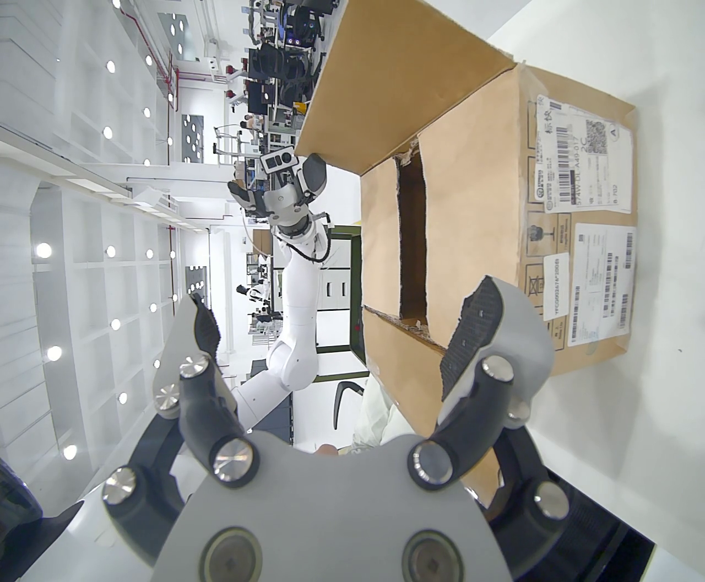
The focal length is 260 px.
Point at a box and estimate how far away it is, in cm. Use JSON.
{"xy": [422, 109], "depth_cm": 24.6}
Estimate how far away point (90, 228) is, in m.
4.197
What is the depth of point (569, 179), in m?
0.187
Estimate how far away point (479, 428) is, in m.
0.063
